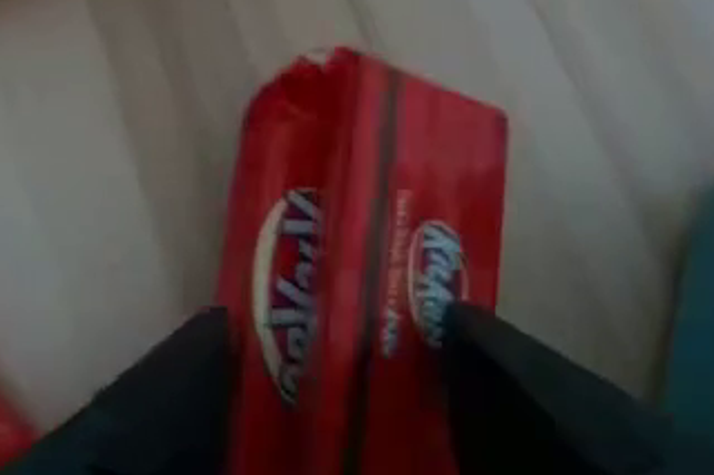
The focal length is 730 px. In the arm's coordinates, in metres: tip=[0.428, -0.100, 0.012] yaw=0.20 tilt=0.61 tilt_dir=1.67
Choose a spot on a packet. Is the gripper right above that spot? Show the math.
Packet: at (346, 286)
Spot straight below the gripper: (320, 334)
Offset right in the picture ≈ 0.001 m
Offset up in the picture ≈ 0.005 m
Picture right, in the arm's axes = (cos(yaw), sin(yaw)) = (cos(0.20), sin(0.20)) = (0.980, 0.199)
Picture up, in the arm's axes = (-sin(yaw), cos(yaw)) = (-0.199, 0.980)
Move = offset right · picture right + offset up · picture up = 0.001 · (0.980, 0.199) + 0.005 · (-0.199, 0.980) = (0.000, 0.005) m
Target = tip + move = (0.428, -0.100) + (0.000, 0.005) = (0.428, -0.095) m
Distance to move = √(0.000² + 0.005²) = 0.005 m
Lined up (within 0.02 m)? 0.005 < 0.02, so yes
